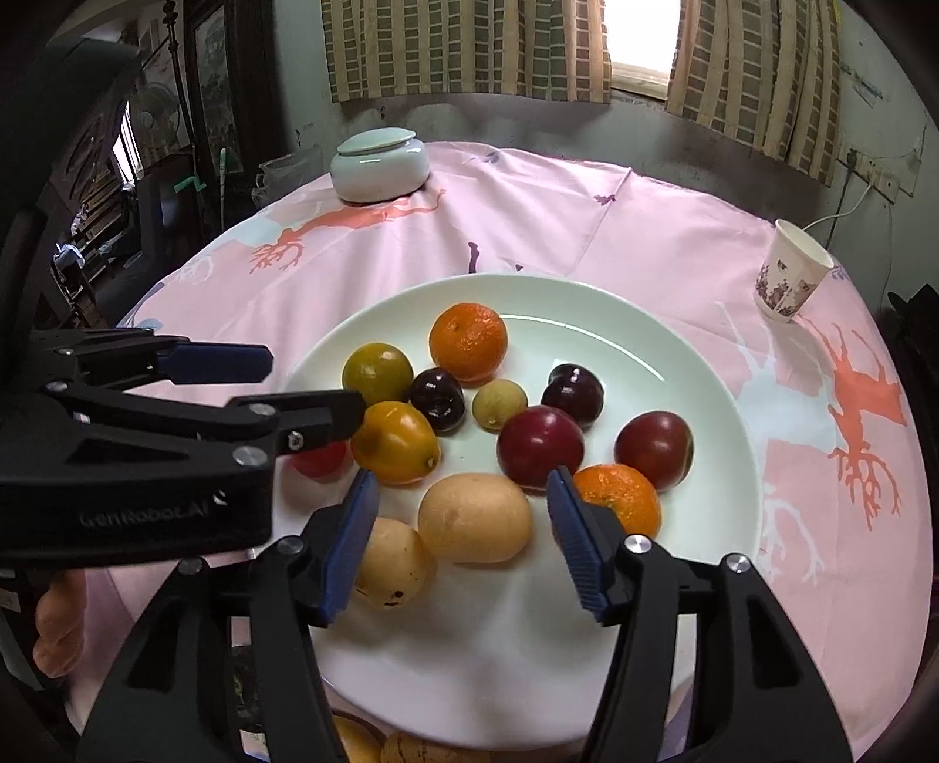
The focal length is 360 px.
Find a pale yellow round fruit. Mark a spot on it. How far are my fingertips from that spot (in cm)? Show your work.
Where the fingertips would meet: pixel (468, 482), depth ≈ 12.9 cm
Pale yellow round fruit: pixel (474, 518), depth ≈ 12.5 cm
Forward = object depth - fingertip depth = 12.5 - 12.9 = -0.4 cm
Right of the fingertips ≈ 0.2 cm
Down from the fingertips ≈ 1.3 cm
Distance = sqrt(forward^2 + right^2 + down^2) = sqrt((-0.4)^2 + 0.2^2 + 1.3^2) = 1.4 cm
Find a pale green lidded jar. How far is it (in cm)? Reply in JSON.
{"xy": [379, 157], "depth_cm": 37.8}
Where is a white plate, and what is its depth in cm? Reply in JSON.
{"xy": [705, 376], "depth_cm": 17.5}
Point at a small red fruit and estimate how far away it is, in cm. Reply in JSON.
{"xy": [321, 459], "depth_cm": 15.7}
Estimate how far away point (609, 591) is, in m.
0.065
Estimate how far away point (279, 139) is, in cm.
116.6
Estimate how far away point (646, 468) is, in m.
0.141
